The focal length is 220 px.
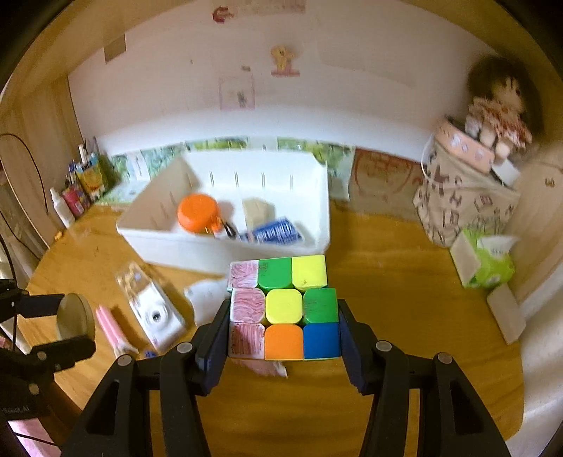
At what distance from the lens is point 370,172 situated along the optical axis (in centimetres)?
42.3

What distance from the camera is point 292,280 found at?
11.0 centimetres

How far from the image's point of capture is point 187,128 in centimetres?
39.2

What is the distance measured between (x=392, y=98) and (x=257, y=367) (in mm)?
473

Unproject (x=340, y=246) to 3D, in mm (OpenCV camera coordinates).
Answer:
(91, -4, 347)

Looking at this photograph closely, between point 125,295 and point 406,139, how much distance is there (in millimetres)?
566

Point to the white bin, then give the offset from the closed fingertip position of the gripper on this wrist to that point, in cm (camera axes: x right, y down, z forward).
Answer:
(169, 238), offset (-14.8, -4.9, 11.9)

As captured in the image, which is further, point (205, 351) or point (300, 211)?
point (300, 211)

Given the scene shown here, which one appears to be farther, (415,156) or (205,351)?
(415,156)

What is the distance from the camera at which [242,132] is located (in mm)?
394

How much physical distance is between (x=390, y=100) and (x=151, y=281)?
0.508m

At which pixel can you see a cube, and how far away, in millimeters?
[283, 309], 102 millimeters

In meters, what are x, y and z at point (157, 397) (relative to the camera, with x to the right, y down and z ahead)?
(-0.158, 0.183, 0.186)

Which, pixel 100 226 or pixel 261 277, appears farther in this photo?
pixel 100 226

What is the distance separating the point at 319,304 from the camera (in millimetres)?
103

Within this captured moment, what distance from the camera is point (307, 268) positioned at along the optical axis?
0.112m

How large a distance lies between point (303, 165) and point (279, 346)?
0.375 m

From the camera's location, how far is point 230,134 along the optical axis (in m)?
0.400

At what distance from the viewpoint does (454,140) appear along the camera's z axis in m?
0.240
